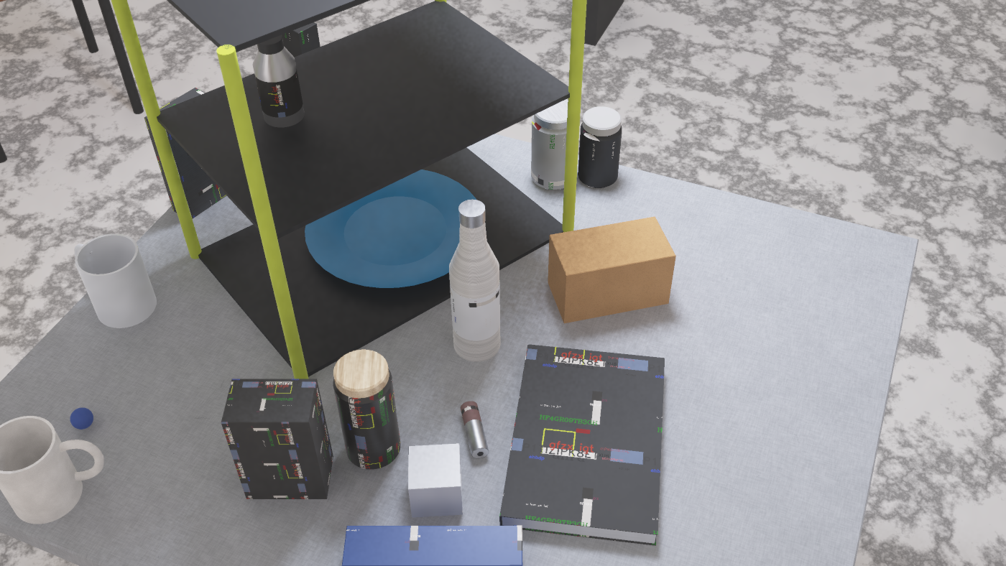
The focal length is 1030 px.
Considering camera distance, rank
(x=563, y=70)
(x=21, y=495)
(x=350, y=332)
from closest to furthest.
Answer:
(x=21, y=495) → (x=350, y=332) → (x=563, y=70)

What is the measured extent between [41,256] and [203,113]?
1.440 metres

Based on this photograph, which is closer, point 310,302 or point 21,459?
point 21,459

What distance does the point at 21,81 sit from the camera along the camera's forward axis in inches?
118.61

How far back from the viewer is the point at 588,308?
1335 mm

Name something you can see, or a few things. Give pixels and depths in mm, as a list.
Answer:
- block (435, 480): 1109 mm
- book (586, 445): 1181 mm

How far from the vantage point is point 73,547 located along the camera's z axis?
1119mm

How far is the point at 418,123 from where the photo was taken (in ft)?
4.109

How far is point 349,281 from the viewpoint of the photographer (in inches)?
54.09

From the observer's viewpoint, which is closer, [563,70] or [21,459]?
[21,459]

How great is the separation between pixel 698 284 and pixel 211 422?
25.81 inches

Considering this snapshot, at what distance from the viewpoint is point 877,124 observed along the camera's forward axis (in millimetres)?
2835

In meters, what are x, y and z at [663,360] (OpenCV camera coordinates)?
(0.198, 0.096, 1.269)

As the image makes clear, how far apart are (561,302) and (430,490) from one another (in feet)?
1.117

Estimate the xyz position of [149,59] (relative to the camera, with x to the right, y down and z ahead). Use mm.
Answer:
(-1059, -669, 3087)

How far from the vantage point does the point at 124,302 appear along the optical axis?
1317mm

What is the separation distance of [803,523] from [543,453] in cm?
29.6

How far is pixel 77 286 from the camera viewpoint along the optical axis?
2.418 metres
